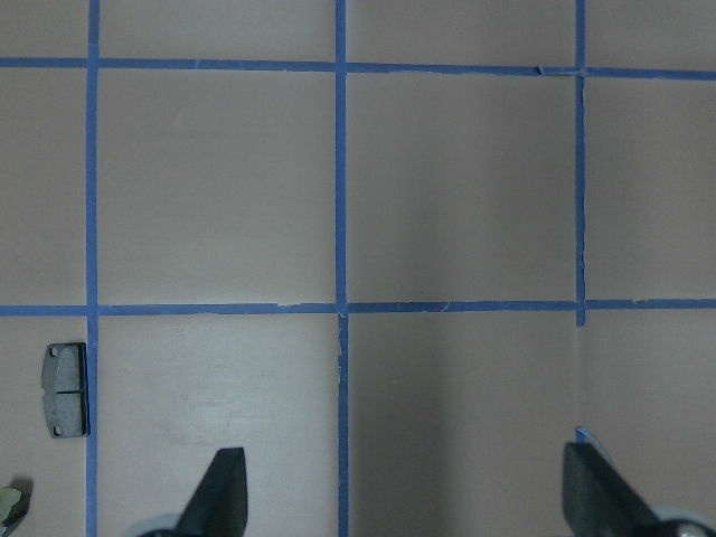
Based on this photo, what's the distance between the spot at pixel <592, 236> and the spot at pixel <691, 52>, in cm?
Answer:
My estimate is 22.2 cm.
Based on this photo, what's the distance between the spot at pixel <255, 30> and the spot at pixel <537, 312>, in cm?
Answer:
My estimate is 39.5 cm.
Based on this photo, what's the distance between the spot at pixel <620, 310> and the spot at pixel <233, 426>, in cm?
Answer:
My estimate is 40.4 cm.
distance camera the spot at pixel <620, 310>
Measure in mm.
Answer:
The spot at pixel <620, 310> sits about 529 mm away.
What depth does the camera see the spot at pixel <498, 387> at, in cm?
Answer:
That's 51.9 cm.
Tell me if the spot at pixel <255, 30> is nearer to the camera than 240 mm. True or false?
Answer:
False.
